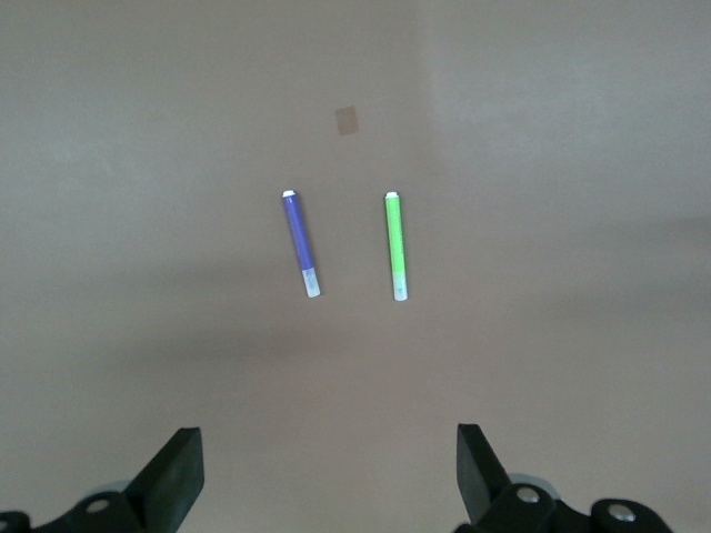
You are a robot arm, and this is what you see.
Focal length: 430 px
Query: In this picture, how far from the camera is the spot at pixel [301, 297], in cm?
Result: Approximately 54.5 centimeters.
Query: Please report the distance between the lens and the spot at pixel [598, 280]. Use cm.
Result: Roughly 53.2 centimeters from the viewpoint.
Query: Depth of the spot at pixel [509, 171] from the viewer, in cm?
Result: The depth is 50.9 centimeters.
Query: Distance, the spot at pixel [509, 171] to the spot at pixel [373, 281], in cm?
Result: Somewhere around 20.9 centimeters.
